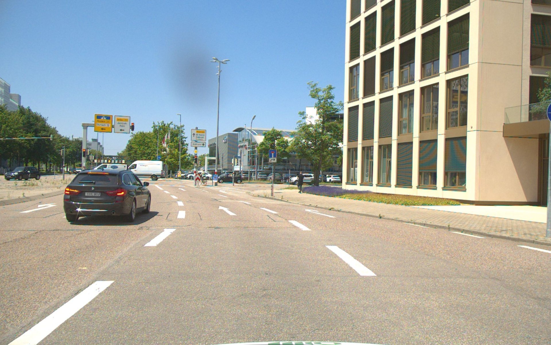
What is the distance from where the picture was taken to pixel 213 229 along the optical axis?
38.4ft

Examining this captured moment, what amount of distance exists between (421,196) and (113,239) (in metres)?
22.9

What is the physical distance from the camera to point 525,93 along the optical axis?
27414 mm

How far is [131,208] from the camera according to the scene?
13421 millimetres

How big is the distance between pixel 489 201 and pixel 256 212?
16015 millimetres

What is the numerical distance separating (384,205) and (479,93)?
857 centimetres

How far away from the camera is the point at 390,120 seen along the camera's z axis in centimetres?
3581

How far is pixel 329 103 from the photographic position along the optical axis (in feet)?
176

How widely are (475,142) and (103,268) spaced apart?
80.2 ft

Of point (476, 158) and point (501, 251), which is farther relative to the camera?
point (476, 158)

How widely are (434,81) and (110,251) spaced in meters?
26.8

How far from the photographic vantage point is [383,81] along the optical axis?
37359 millimetres

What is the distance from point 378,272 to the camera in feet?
23.1

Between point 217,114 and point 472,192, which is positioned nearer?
point 472,192

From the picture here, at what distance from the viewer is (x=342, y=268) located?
723 cm

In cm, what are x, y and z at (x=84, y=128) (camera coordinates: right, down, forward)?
(-2088, -416, 4950)

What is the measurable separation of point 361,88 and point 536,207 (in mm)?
19343

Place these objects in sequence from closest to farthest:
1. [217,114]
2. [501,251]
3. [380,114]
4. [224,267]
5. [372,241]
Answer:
1. [224,267]
2. [501,251]
3. [372,241]
4. [380,114]
5. [217,114]

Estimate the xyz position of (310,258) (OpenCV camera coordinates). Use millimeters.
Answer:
(535, 1463, 7985)

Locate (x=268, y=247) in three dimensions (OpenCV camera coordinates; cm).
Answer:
(-23, 144, 896)

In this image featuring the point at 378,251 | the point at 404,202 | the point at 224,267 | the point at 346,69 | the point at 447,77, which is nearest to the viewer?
the point at 224,267

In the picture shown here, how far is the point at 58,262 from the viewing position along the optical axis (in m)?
7.31

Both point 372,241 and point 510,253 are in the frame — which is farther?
point 372,241
